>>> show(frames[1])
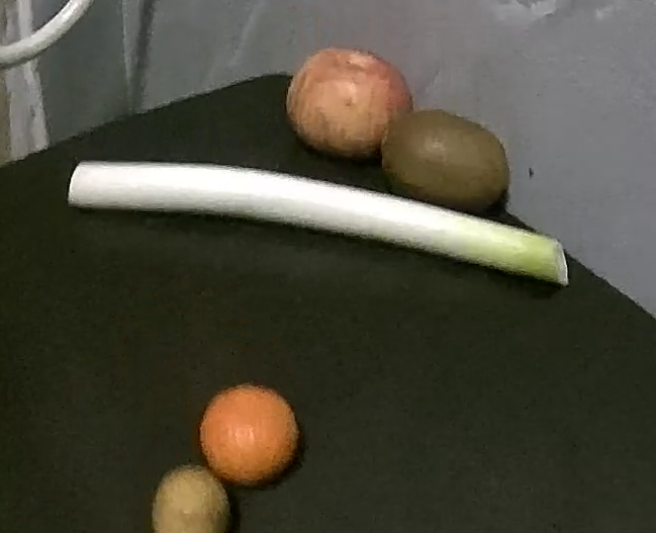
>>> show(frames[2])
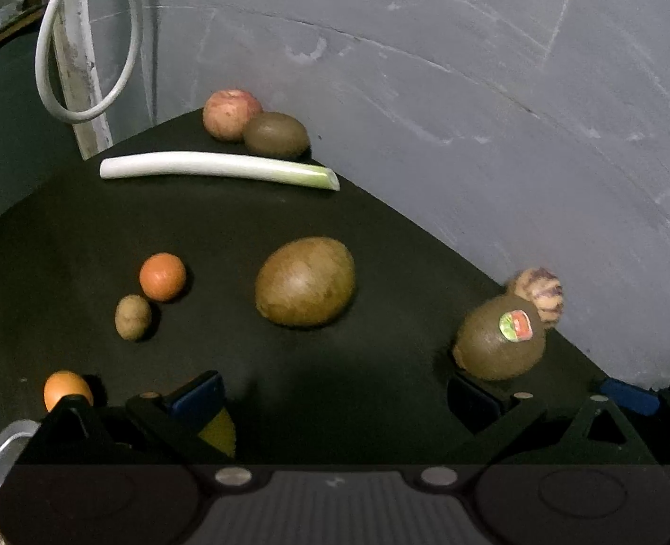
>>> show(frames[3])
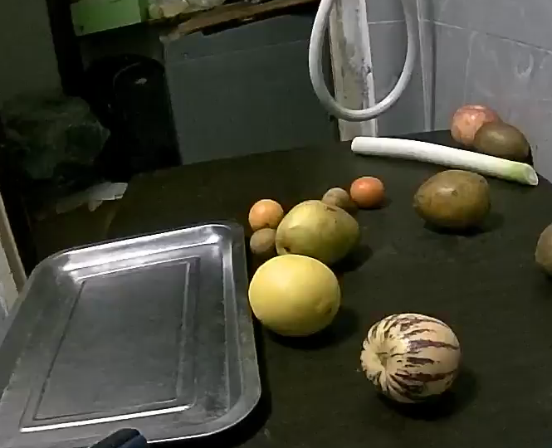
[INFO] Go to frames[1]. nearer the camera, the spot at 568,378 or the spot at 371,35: the spot at 568,378
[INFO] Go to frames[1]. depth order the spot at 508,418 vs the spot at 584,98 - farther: the spot at 584,98
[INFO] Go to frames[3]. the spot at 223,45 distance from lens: 143.4cm
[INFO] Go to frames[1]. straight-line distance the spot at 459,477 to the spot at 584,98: 19.3cm
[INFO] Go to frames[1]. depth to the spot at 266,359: 30.5cm
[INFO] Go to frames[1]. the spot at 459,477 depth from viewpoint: 26.7cm
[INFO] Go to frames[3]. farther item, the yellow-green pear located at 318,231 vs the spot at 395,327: the yellow-green pear located at 318,231
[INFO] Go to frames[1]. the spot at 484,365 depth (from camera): 31.3cm
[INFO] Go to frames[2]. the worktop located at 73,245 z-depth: 25.2cm
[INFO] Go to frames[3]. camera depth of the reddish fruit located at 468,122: 74.2cm
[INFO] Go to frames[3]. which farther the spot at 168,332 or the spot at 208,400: the spot at 168,332
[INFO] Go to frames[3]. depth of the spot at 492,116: 73.9cm
